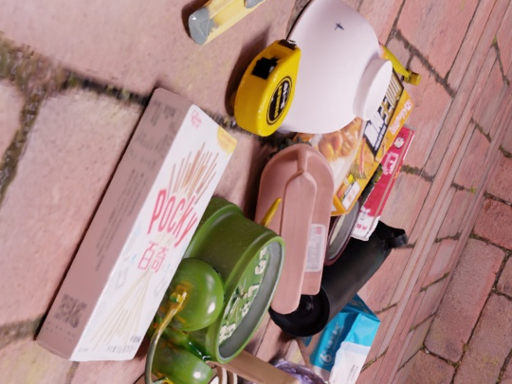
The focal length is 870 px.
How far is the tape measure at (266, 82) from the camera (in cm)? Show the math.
Edges: (287, 40), (247, 131)
Physical size across the view ≈ 6.8 cm
Size in pixels = √((287 - 247)² + (131 - 40)²) = 99 px
Distance from the camera = focal length · physical size / size in pixels = 870 · 6.8 / 99 = 59.8 cm
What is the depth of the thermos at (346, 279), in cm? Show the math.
Edges: (283, 332), (399, 228)
Physical size across the view ≈ 17.0 cm
Size in pixels = √((399 - 283)² + (332 - 228)²) = 156 px
Distance from the camera = focal length · physical size / size in pixels = 870 · 17.0 / 156 = 94.8 cm
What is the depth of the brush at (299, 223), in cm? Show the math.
Edges: (303, 144), (281, 314)
Physical size across the view ≈ 13.9 cm
Size in pixels = √((303 - 281)² + (314 - 144)²) = 171 px
Distance from the camera = focal length · physical size / size in pixels = 870 · 13.9 / 171 = 70.7 cm
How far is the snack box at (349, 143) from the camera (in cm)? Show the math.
Edges: (382, 46), (334, 215)
Physical size across the view ≈ 15.6 cm
Size in pixels = √((382 - 334)² + (215 - 46)²) = 176 px
Distance from the camera = focal length · physical size / size in pixels = 870 · 15.6 / 176 = 77.1 cm
